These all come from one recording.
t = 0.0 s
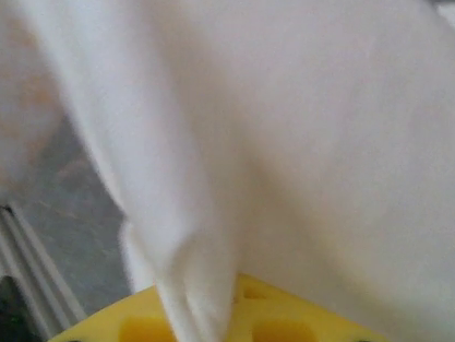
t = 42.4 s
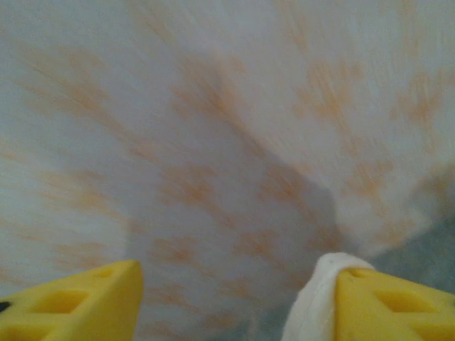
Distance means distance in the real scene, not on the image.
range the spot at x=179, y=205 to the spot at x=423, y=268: 32.1 cm
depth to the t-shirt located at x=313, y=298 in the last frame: 8.9 cm
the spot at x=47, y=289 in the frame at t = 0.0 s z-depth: 44.3 cm
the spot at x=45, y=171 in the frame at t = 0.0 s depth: 57.4 cm
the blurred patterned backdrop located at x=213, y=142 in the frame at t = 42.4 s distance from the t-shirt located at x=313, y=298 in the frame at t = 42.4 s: 15.7 cm
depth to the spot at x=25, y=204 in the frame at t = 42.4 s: 22.9 cm
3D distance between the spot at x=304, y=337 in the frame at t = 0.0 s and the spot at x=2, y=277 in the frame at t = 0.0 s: 51.0 cm
